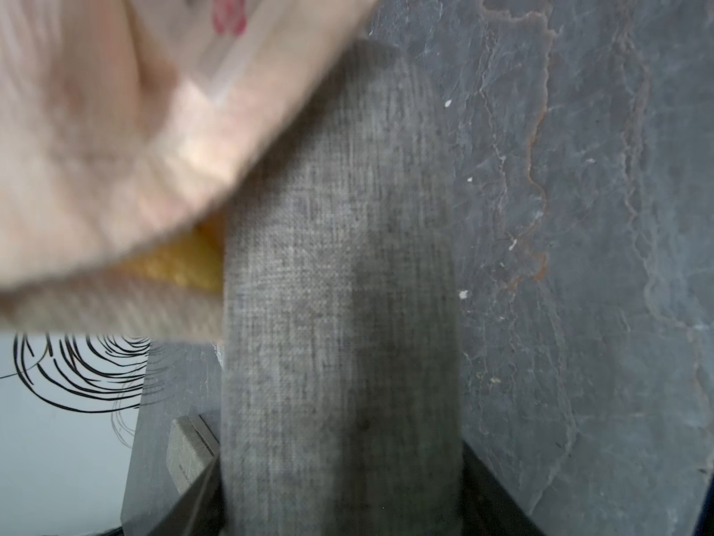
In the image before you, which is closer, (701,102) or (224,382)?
(224,382)

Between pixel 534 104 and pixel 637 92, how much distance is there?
4.5cm

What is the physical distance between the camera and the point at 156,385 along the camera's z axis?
0.539 metres

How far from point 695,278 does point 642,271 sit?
0.017 metres

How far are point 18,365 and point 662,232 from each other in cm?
82.2

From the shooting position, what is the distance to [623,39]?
0.517 ft

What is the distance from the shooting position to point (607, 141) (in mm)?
158

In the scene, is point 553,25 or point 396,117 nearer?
point 396,117

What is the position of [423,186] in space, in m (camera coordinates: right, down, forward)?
(0.016, -0.018, 0.073)

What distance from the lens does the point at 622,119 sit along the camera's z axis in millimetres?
155

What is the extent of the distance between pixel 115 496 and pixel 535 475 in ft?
2.809

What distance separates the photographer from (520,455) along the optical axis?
0.547 ft

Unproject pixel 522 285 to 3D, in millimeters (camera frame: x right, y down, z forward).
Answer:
(95, 9, 175)

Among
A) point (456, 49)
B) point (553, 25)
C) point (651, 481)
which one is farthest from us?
point (456, 49)

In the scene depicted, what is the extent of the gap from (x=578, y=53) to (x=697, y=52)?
0.153 ft

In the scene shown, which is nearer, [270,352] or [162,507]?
[270,352]

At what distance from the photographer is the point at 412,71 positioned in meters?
0.075

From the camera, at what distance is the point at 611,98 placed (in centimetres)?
15.8

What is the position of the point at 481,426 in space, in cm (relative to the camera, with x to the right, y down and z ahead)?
(7.4, 8.9, 18.1)

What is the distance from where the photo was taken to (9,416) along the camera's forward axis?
495 mm

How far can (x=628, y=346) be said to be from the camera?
0.474ft

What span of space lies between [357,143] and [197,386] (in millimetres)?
469

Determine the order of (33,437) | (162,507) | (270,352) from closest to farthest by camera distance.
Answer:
(270,352)
(162,507)
(33,437)
